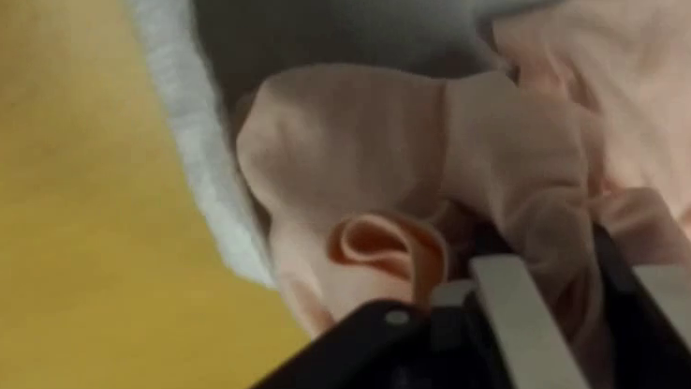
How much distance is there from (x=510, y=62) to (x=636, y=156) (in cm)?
6.2

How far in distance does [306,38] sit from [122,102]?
3.78 inches

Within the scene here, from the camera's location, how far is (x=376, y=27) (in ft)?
0.894

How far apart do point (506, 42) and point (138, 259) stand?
24.3 centimetres

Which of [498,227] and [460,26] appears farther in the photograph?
[460,26]

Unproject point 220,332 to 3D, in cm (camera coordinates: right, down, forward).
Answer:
(-7.5, 8.4, 43.5)

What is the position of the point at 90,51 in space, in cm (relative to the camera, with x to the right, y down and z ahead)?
(-10.8, -6.1, 30.5)

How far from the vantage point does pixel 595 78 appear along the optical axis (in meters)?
0.249

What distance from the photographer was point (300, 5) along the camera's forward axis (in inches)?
10.68

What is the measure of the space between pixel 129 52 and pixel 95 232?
0.127 meters

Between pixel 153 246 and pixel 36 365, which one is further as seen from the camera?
pixel 36 365

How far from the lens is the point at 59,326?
1.507 ft

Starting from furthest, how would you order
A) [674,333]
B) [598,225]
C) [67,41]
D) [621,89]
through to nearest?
[67,41], [621,89], [598,225], [674,333]

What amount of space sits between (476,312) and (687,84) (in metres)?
0.179

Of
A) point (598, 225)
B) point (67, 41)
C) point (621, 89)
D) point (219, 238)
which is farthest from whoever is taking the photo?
point (219, 238)

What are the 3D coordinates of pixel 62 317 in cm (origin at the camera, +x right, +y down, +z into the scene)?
(-17.4, 7.6, 45.1)

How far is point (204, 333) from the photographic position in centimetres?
43.9

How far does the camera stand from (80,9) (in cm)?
29.1

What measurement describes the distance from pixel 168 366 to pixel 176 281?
90 mm

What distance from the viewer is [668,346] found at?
4.33 inches

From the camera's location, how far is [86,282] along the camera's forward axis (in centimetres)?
42.2

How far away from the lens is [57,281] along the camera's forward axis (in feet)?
1.400

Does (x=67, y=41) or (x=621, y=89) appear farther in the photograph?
(x=67, y=41)
